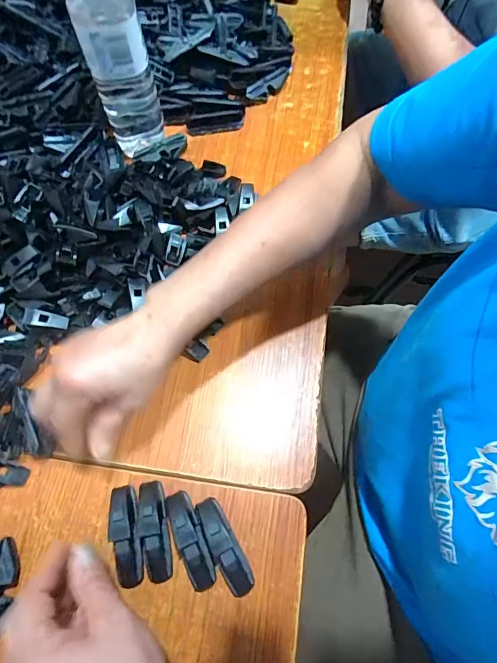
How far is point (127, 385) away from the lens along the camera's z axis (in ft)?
0.973

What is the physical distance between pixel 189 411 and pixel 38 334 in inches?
6.67

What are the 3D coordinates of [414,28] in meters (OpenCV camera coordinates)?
(0.205, -0.376, 0.509)

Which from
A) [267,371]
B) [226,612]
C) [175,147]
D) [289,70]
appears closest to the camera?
[226,612]

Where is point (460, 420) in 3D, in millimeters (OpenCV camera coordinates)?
(130, 55, 242)

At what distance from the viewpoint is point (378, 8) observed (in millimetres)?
547

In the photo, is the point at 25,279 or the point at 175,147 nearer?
the point at 25,279

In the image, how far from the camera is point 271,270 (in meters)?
0.319

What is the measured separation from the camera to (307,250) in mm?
322

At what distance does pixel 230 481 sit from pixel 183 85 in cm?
51.1

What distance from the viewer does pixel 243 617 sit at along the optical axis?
0.302m

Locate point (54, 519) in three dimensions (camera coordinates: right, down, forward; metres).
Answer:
(-0.170, 0.165, 0.337)

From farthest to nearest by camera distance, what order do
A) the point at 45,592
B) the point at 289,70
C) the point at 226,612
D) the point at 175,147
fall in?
the point at 289,70
the point at 175,147
the point at 226,612
the point at 45,592

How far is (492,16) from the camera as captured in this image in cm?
50.8

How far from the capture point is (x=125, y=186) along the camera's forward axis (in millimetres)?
455

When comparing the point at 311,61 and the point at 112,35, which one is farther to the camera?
the point at 311,61

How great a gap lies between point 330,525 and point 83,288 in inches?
14.99

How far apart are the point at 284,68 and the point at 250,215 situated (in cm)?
36.1

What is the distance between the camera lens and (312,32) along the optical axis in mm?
622

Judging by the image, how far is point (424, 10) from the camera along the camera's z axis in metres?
0.510

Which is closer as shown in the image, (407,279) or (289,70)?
(289,70)

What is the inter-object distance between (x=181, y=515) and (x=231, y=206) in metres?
0.330

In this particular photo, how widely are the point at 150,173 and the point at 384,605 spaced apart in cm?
52.6
